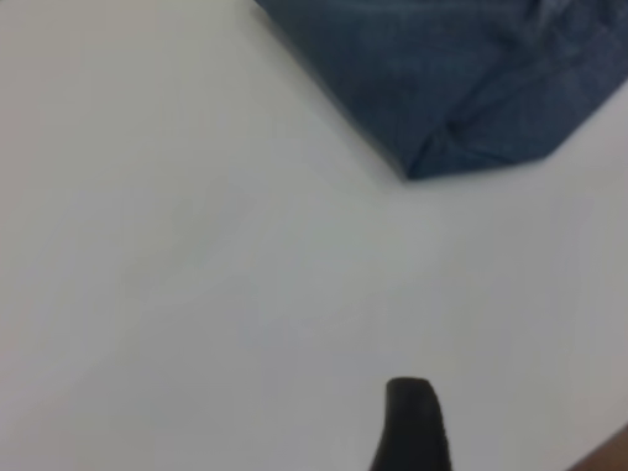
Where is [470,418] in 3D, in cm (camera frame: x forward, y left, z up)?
(47.8, -9.9, -11.7)

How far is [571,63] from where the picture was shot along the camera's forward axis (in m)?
0.583

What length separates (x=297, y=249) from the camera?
21.22 inches

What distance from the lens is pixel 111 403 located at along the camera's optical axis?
0.493 metres

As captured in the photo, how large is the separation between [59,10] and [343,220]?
314 mm

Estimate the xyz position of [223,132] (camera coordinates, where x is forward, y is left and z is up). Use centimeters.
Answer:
(58.9, 7.0, 7.9)

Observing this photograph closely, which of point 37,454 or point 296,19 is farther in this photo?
point 296,19

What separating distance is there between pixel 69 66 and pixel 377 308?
32.4cm

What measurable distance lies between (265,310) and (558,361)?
0.197 meters

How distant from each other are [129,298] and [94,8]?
27.3 centimetres

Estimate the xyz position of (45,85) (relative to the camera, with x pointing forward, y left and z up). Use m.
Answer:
(0.618, 0.215, 0.119)

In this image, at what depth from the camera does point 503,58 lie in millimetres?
578

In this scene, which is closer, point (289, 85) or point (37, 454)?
point (37, 454)

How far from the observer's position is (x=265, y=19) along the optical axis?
2.096 ft

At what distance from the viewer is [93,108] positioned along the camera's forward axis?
0.604 metres

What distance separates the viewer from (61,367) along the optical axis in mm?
506

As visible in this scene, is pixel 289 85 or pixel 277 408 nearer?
pixel 277 408

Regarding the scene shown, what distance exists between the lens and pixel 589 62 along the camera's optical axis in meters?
0.586

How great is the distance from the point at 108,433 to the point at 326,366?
0.481 feet

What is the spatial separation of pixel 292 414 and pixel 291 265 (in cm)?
10.7

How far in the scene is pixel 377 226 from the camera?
0.544m
